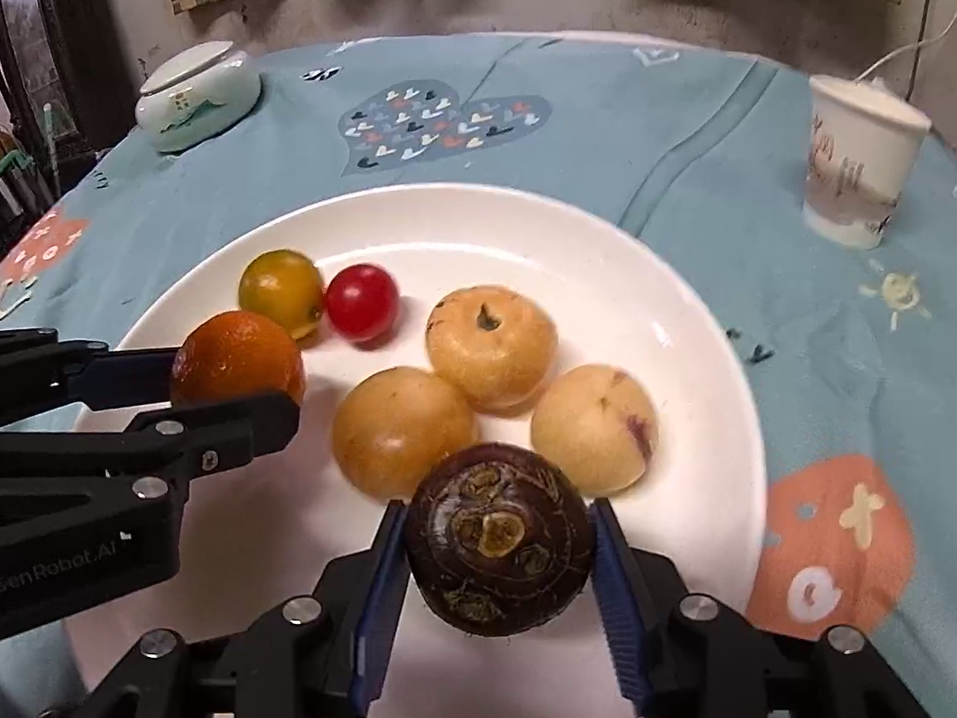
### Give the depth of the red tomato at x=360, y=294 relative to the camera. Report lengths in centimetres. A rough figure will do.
Roughly 19 cm.

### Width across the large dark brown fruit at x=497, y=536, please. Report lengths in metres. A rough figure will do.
Roughly 0.04 m.

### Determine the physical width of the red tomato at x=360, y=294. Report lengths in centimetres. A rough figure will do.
Roughly 3 cm.

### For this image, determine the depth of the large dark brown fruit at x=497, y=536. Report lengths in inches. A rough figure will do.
Roughly 4 in.

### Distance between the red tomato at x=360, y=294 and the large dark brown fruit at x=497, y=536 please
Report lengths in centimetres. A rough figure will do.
Roughly 12 cm.

